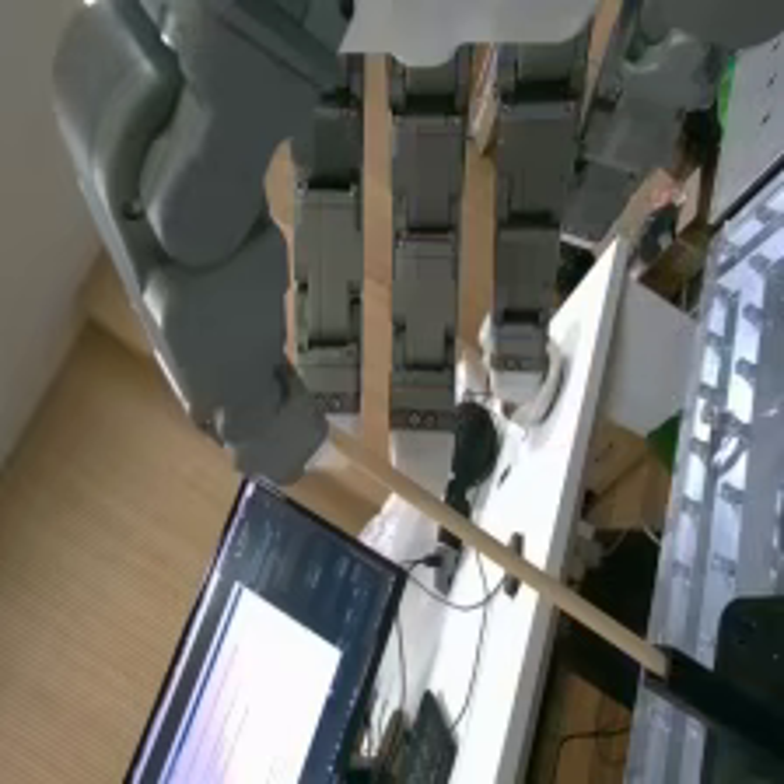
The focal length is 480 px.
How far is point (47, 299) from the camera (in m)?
2.138
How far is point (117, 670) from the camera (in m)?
2.191
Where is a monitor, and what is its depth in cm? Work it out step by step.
Location: (271, 677)
Opposite edges: (188, 630), (367, 702)
Apparent size = √((367 - 188)² + (702 - 630)²) = 193 px
True size ≈ 32.0 cm
Depth = focal length · true size / apparent size = 480 · 32.0 / 193 = 79.6 cm
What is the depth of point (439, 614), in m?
0.857
